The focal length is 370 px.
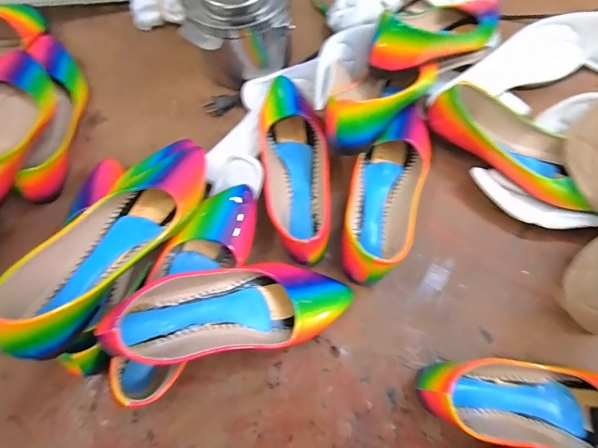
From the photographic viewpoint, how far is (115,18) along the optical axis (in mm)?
586

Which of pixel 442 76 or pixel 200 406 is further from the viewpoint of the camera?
pixel 442 76

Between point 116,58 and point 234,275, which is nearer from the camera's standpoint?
point 234,275

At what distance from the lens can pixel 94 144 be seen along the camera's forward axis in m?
0.507

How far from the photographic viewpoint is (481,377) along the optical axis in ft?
1.275

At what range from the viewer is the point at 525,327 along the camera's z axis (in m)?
0.409

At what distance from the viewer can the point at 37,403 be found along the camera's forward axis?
41.0cm

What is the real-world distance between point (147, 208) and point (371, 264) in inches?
9.74

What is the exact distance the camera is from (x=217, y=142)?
0.502 m

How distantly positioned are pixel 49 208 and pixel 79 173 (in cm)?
6.2

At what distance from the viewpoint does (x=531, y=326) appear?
0.408 meters

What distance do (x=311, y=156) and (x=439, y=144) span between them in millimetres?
167

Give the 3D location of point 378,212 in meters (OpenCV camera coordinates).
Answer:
(0.098, -0.014, 0.454)

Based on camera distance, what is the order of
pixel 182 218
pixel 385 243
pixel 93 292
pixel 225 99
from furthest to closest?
pixel 225 99 → pixel 385 243 → pixel 182 218 → pixel 93 292

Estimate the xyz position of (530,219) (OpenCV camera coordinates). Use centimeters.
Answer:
(27.0, -0.5, 43.2)

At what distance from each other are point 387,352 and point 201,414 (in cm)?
21.0

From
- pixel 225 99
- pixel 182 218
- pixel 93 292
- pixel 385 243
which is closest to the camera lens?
pixel 93 292

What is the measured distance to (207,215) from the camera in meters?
0.410

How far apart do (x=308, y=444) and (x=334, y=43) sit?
46.5 cm

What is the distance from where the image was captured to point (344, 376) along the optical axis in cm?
39.9

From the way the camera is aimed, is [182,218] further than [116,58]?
No

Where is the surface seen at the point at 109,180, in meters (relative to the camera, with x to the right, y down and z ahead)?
(-0.238, -0.055, 0.465)

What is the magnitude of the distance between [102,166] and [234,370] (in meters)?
0.298
